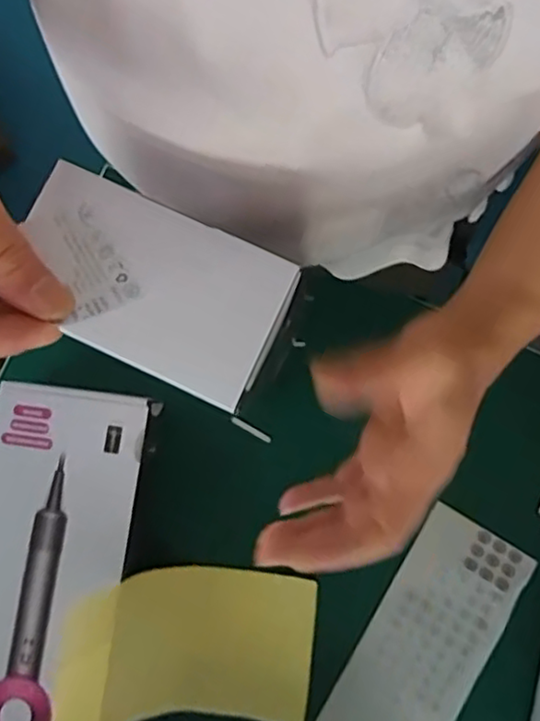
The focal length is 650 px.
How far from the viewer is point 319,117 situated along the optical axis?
0.948ft

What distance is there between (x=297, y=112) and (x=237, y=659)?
50.5 centimetres

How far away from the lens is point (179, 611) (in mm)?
602

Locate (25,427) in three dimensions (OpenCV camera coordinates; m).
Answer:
(-0.220, 0.059, 0.589)

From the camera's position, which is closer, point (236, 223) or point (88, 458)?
point (236, 223)

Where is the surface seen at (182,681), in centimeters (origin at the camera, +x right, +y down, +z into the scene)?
(-7.6, 27.8, 59.8)

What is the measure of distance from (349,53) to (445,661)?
0.582 meters

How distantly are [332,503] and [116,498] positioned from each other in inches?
10.35

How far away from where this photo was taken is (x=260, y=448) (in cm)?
66.5

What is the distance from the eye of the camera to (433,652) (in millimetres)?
647

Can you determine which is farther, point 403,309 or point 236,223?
point 403,309

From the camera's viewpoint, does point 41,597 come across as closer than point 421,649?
Yes

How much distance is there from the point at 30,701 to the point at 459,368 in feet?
1.557

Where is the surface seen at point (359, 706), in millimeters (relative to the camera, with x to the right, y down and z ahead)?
(85, 323, 648)

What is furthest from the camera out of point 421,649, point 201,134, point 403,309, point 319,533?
point 403,309

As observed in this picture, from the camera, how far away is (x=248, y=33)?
257 mm

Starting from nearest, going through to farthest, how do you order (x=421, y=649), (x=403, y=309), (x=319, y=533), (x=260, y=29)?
(x=260, y=29)
(x=319, y=533)
(x=421, y=649)
(x=403, y=309)

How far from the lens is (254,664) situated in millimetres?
620

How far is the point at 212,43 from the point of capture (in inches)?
10.25

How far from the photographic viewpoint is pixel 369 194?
0.378 metres

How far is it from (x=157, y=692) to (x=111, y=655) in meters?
0.055

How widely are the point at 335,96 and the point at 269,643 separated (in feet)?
1.686

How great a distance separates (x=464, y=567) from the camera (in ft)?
2.140
